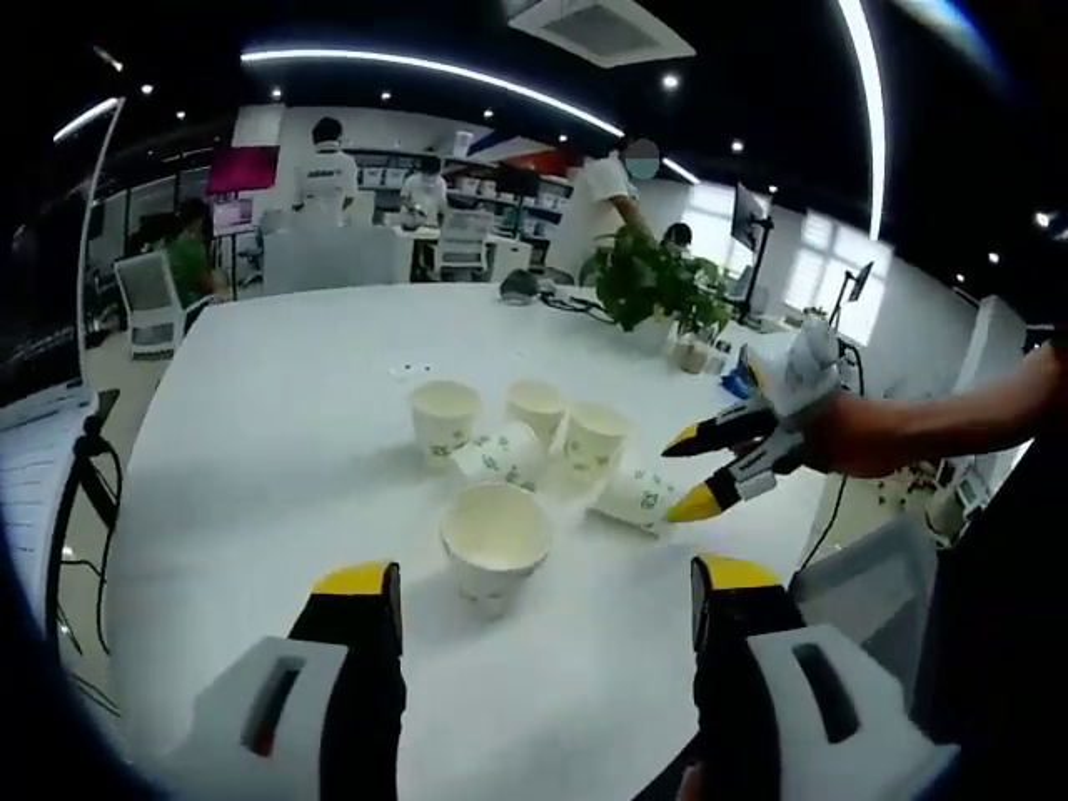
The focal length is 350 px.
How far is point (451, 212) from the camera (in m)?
2.73
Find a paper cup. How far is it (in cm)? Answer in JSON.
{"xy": [446, 408], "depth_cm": 34.7}
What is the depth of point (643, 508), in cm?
33.0
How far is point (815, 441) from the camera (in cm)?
22.1
